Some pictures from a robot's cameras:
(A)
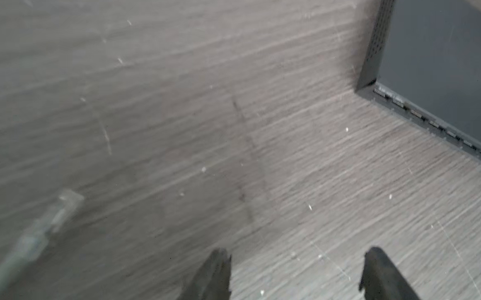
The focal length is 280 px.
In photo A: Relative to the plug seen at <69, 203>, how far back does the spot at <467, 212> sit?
1.5in
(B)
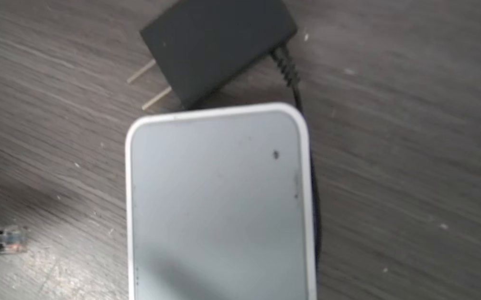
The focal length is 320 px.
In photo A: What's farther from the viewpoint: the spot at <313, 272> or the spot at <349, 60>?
the spot at <349, 60>
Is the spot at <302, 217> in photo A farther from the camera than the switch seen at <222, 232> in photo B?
yep
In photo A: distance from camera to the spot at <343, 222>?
6.2in
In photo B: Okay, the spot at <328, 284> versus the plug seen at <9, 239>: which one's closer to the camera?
the plug seen at <9, 239>
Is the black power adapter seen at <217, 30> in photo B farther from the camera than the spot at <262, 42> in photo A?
nope
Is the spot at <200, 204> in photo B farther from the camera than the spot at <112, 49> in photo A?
nope
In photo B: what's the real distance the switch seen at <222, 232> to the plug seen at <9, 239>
3.7in
